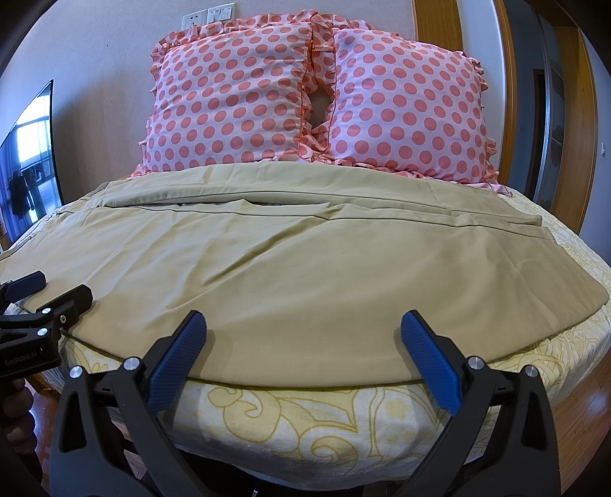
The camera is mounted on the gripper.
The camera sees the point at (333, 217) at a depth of 8.8 in.
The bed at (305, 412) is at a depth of 3.1 in.
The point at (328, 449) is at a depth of 2.6 in.
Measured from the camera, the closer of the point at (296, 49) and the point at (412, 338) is the point at (412, 338).
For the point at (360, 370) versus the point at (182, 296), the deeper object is the point at (182, 296).
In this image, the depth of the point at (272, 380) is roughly 3.5 in.
